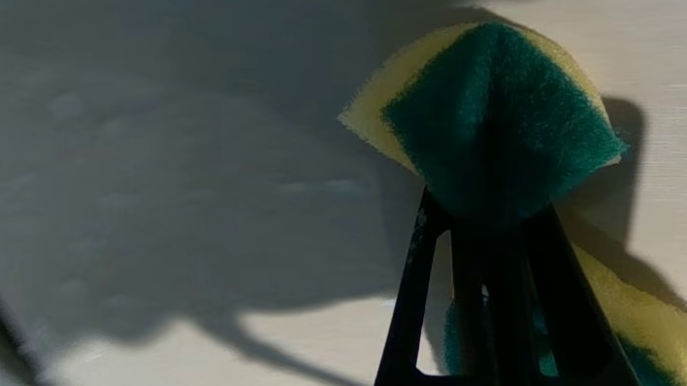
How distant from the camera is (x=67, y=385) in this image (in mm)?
283

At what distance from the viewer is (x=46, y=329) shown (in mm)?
267

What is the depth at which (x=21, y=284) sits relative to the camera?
25.6 cm

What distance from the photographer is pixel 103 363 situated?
0.872ft

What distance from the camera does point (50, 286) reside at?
25.1cm
